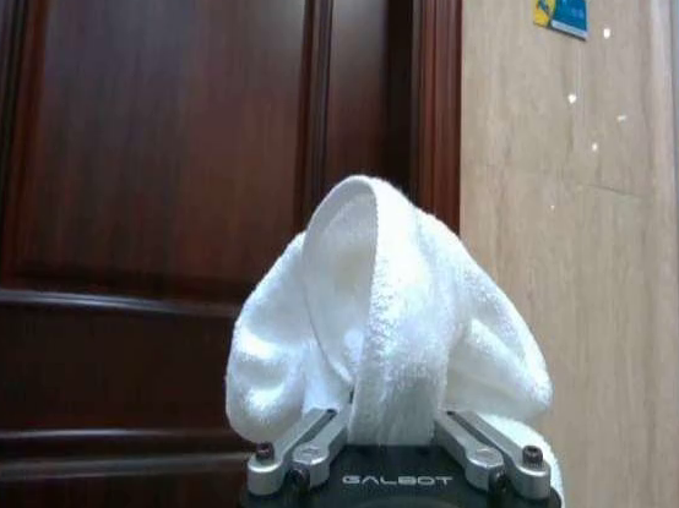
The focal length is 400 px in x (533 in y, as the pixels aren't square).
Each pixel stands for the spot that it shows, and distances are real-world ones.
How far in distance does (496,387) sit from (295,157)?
21.27 inches

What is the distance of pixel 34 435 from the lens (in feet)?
1.895

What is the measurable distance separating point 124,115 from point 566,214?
2.425 ft

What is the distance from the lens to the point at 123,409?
60.0cm

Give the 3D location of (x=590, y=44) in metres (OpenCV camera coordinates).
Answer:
(0.465, -0.292, 0.723)

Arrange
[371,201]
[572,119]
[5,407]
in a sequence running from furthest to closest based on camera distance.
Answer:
[572,119] > [5,407] > [371,201]

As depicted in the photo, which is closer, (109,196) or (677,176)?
(109,196)

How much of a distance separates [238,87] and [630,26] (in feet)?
2.438

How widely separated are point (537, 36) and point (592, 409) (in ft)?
1.635

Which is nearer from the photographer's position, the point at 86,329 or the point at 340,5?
the point at 86,329

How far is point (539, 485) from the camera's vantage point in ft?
0.387

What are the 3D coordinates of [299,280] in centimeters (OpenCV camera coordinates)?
(-2.2, 1.1, 22.7)

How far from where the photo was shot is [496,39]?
2.220 ft

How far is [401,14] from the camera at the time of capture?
70.2 cm

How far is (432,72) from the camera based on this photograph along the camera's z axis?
0.627 m

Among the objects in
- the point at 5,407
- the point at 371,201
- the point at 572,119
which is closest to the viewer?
the point at 371,201

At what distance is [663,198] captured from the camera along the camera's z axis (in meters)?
0.735

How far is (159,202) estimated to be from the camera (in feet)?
2.105

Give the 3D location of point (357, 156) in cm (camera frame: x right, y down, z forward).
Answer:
(3.1, -12.7, 69.7)

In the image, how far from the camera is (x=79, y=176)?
0.627 metres

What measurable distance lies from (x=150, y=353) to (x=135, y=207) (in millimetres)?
169

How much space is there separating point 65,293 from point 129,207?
0.126 meters
